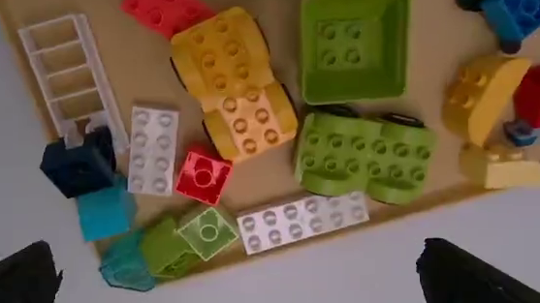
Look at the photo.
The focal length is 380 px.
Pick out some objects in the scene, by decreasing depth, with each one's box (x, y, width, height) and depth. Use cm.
white toy brick: [238, 192, 131, 63], 28.3 cm
green toy brick: [177, 205, 61, 55], 26.9 cm
green toy car base: [295, 112, 141, 92], 26.6 cm
green toy brick: [141, 216, 60, 63], 26.4 cm
blue toy brick: [100, 230, 56, 61], 26.3 cm
white toy brick: [128, 106, 50, 90], 26.3 cm
light yellow toy brick: [460, 144, 80, 45], 26.2 cm
red toy brick: [175, 147, 58, 59], 26.1 cm
blue toy brick: [77, 176, 60, 66], 25.6 cm
yellow curved toy brick: [442, 55, 89, 91], 25.2 cm
yellow curved toy brick: [172, 7, 126, 156], 23.8 cm
dark blue toy block: [40, 127, 75, 71], 22.5 cm

